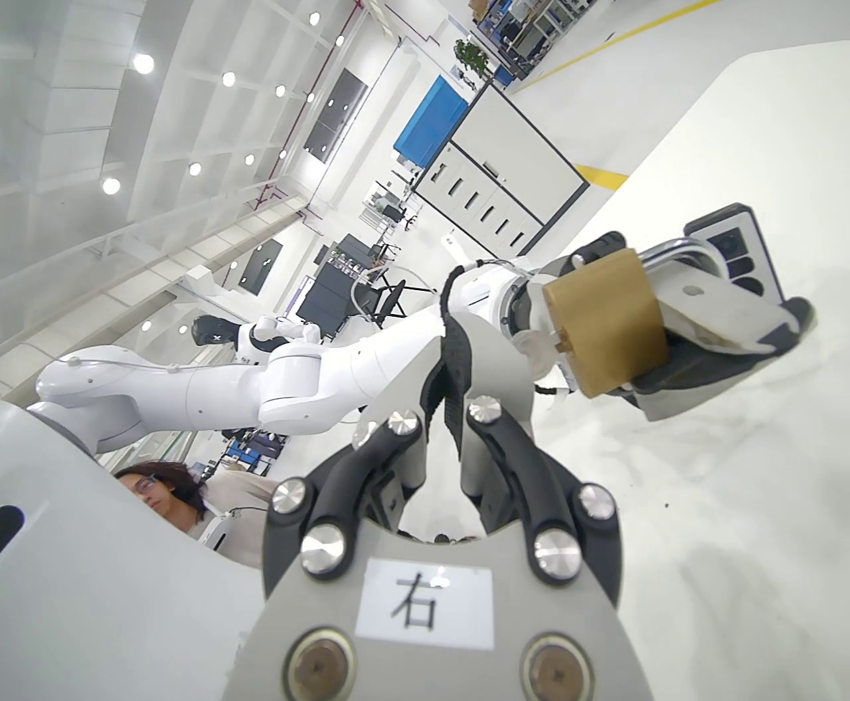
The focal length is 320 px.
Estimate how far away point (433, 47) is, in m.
5.316
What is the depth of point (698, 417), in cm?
24.8
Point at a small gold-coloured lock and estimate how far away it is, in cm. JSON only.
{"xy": [603, 307], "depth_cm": 10.8}
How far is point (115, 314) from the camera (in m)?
3.494
